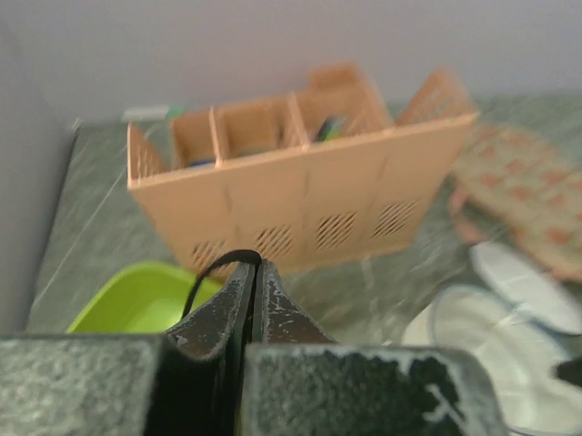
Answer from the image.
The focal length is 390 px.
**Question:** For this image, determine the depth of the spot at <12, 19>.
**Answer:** Around 58.4 cm.

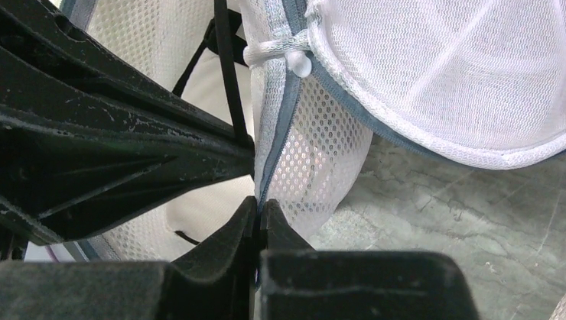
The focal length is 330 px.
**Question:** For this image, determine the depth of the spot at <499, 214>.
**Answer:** Around 18.7 cm.

